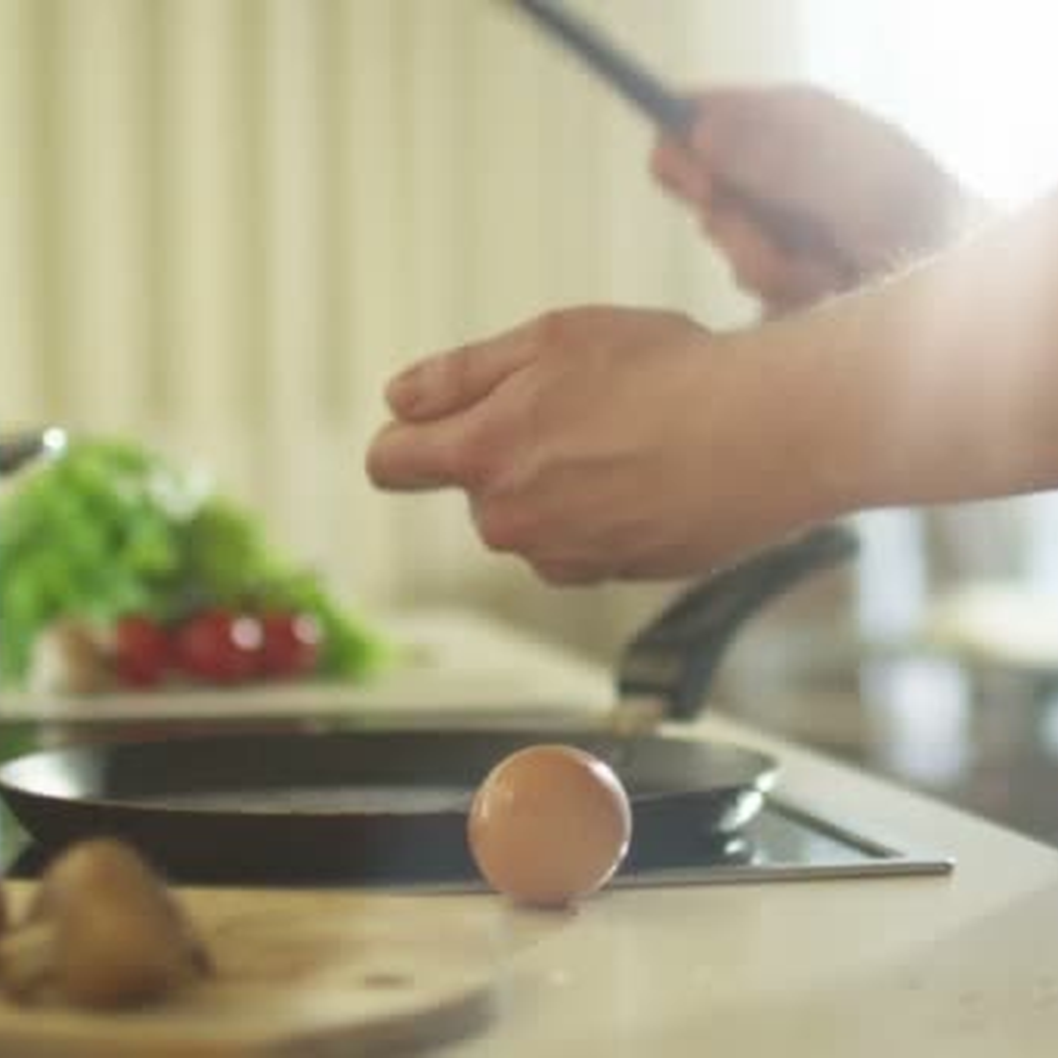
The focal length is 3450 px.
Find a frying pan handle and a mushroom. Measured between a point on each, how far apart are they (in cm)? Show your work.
Frying pan handle: at (716, 620), depth ~ 135.4 cm
Mushroom: at (100, 935), depth ~ 80.6 cm
Difference in the image plane ~ 14.2 cm
Depth difference = 135.4 - 80.6 = 54.8 cm
Total distance = sqrt(difference in the image plane**2 + depth difference**2) = sqrt(14.2**2 + 54.8**2) = 56.6 cm
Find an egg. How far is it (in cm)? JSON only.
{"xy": [549, 824], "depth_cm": 96.6}
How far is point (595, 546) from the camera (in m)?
1.04
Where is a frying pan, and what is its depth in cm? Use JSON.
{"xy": [419, 768], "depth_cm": 121.4}
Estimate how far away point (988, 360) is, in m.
0.97
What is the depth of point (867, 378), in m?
0.98
